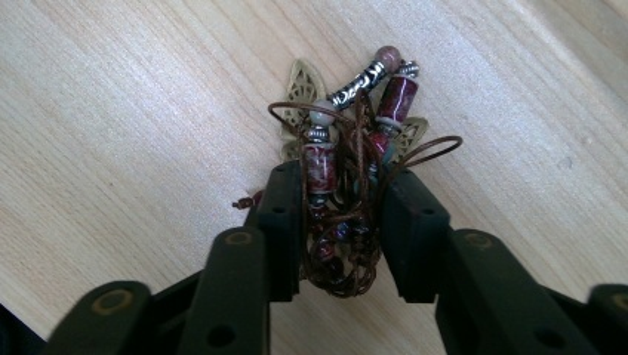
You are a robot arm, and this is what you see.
Operator: From this vantage point, how far off is the wooden table at (111, 111)?
Robot: 10.7 cm
Operator: Measure the straight-line distance from the spot at pixel (360, 231) to the wooden table at (111, 111).
Robot: 9.0 cm
Operator: Distance of the spot at pixel (197, 51) from the lens?
Robot: 10.3 cm
Operator: I want to know how far the spot at pixel (335, 272) is from the camera.
Robot: 9.0 cm
Operator: I'm checking: the spot at pixel (578, 96) further than 5 cm from the camera?
Robot: Yes
